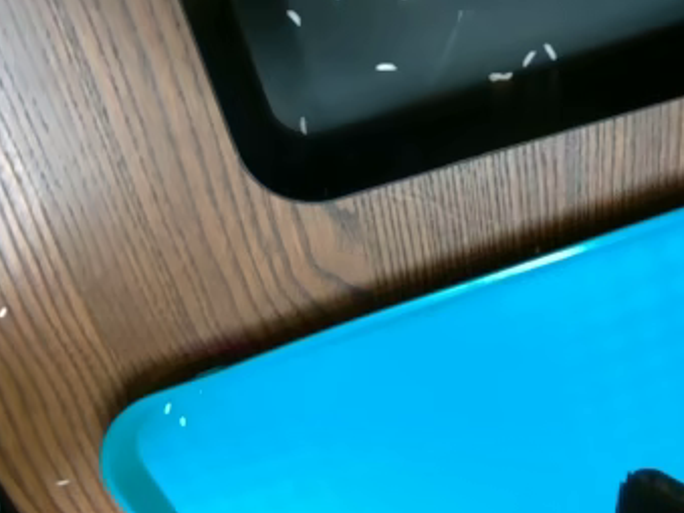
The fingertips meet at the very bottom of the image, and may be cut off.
* **fingers to the teal tray at pixel [370, 479] forward along the tool axis:** 17.8 centimetres
* **sideways offset of the teal tray at pixel [370, 479] from fingertips:** right 3.2 centimetres
